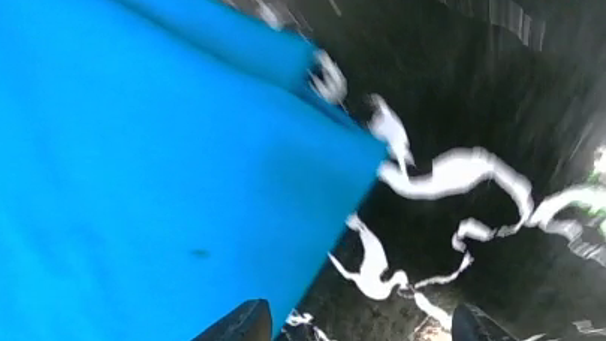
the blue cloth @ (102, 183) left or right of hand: left
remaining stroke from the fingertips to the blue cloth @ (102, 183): 6.9 cm
